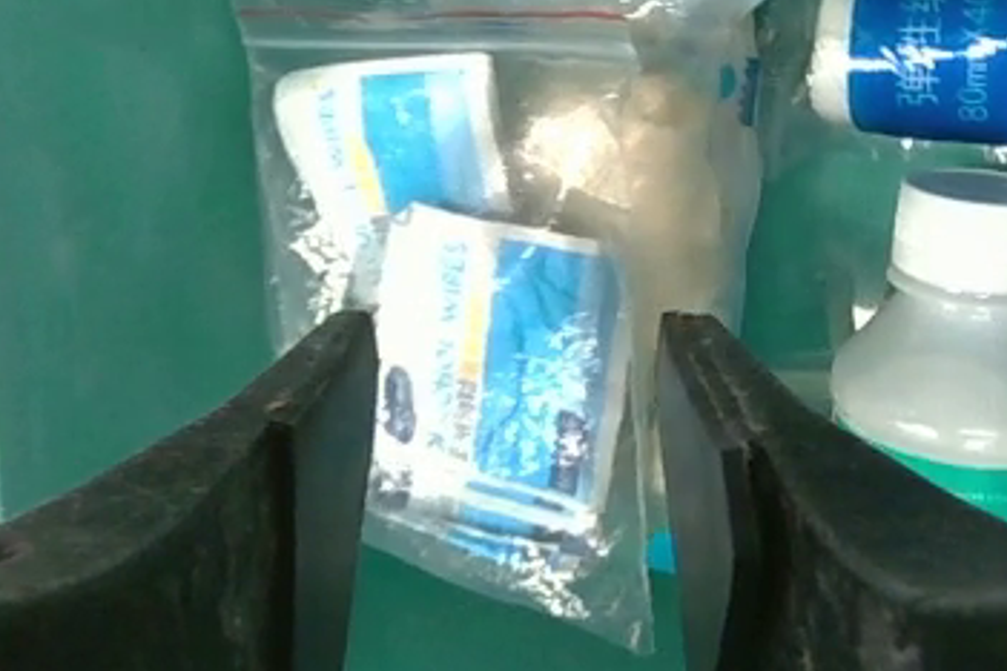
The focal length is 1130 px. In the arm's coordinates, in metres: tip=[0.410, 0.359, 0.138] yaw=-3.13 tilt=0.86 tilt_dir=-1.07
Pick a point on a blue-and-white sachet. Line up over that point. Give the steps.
Blue-and-white sachet: at (483, 391)
Where the gripper would land: (690, 251)
Gap right in the picture ≈ -0.033 m
Gap up in the picture ≈ -0.026 m
Picture right, in the arm's axes = (cos(yaw), sin(yaw)) = (cos(-3.13), sin(-3.13)) = (-1.000, -0.012)
Picture up, in the arm's axes = (-sin(yaw), cos(yaw)) = (0.012, -1.000)
Move = gap right × picture right + gap up × picture up = -0.033 × (-1.000, -0.012) + (-0.026) × (0.012, -1.000) = (0.033, 0.026) m
New position = tip + move = (0.410, 0.359) + (0.033, 0.026) = (0.443, 0.385) m
Distance to move = √(0.033² + 0.026²) = 0.042 m
Lined up already (within 0.02 m)? 0.042 ≥ 0.02, so no
